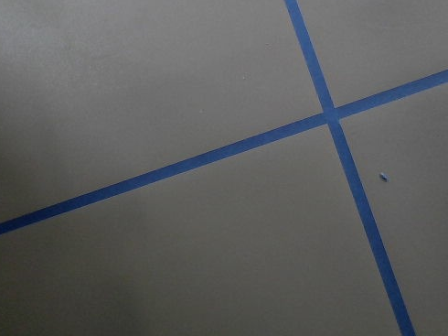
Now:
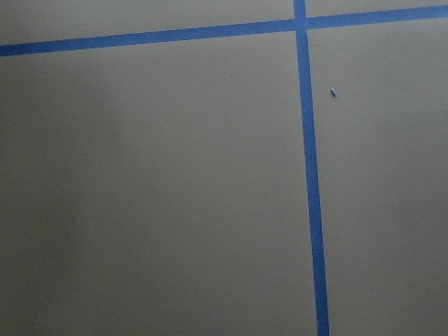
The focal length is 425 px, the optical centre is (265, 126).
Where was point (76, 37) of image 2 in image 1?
[115, 182]
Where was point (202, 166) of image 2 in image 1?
[268, 285]
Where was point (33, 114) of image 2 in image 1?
[89, 269]
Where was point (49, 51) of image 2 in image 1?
[93, 202]
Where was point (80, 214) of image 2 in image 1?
out of view
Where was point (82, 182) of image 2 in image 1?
[150, 329]
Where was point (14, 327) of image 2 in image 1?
out of view
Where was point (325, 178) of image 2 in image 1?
[400, 270]
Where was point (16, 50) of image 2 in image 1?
[60, 209]
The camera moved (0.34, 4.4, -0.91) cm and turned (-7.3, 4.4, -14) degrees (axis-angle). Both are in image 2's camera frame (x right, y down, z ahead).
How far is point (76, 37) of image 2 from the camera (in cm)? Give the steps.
Match in image 1: (115, 182)
Lens distortion: small
Corrected for the turn = (115, 182) rotated by (7.3, -4.4, 14) degrees = (75, 86)
Disparity in y = 86 - 37 = 49 px
Pixels from centre = 86 - 126 = -40 px
Depth = (focal length · move down - pixels from centre · move ahead) / disparity = (425 · 4.4 - (-40) · (-0.91)) / 49 = (1870 - 36.4) / 49 = 1833.6 / 49 = 37.4 cm
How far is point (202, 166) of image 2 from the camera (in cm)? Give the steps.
Match in image 1: (268, 285)
Lens distortion: small
Corrected for the turn = (268, 285) rotated by (7.3, -4.4, 14) degrees = (205, 219)
Disparity in y = 219 - 166 = 53 px
Pixels from centre = 219 - 126 = 93 px
Depth = (focal length · move down - pixels from centre · move ahead) / disparity = (425 · 4.4 - 93 · (-0.91)) / 53 = (1870 - (-84.63)) / 53 = 1954.63 / 53 = 36.9 cm
